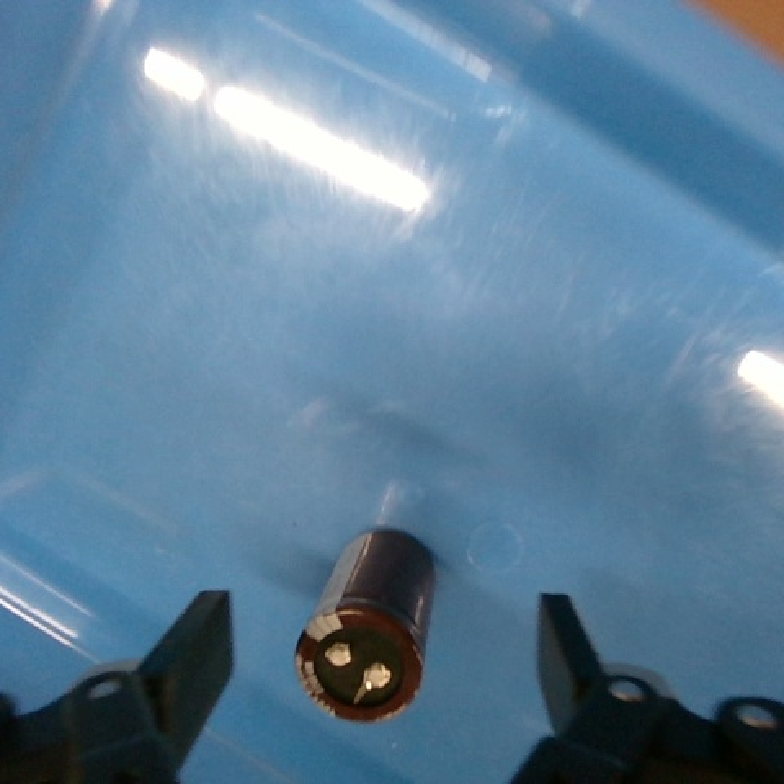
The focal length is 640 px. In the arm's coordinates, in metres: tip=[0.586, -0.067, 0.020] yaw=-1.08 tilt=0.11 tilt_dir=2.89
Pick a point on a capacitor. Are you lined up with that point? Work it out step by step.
Capacitor: at (361, 644)
Going straight down, the gripper lands at: (383, 638)
Gap right in the image ≈ -0.002 m
Gap up in the image ≈ 0.009 m
Image right, in the arm's axes = (cos(yaw), sin(yaw)) = (cos(-1.08), sin(-1.08)) = (0.471, -0.882)
Image up, in the arm's axes = (-sin(yaw), cos(yaw)) = (0.882, 0.471)
Move = gap right · image right + gap up · image up = -0.002 · (0.471, -0.882) + 0.009 · (0.882, 0.471) = (0.007, 0.006) m
Goal = tip + move = (0.586, -0.067) + (0.007, 0.006) = (0.593, -0.061) m
Length of the move = √(0.007² + 0.006²) = 0.009 m
Lined up (within 0.02 m)? 0.009 < 0.02, so yes
